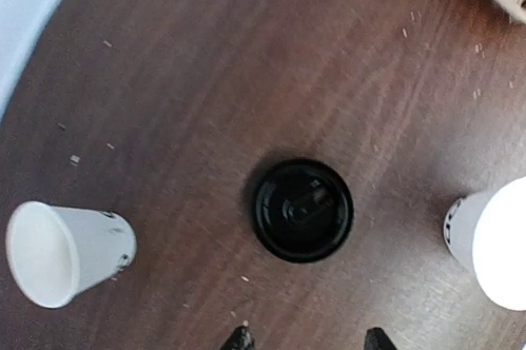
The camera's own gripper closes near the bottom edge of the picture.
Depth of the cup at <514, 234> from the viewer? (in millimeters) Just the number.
198
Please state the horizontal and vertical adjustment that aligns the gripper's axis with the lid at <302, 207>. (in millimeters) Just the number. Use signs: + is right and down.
[-6, 78]
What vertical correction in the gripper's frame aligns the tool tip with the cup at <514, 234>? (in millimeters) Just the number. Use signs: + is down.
38
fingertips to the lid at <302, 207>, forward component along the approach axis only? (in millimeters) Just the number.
201
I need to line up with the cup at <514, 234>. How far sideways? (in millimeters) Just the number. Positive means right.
132
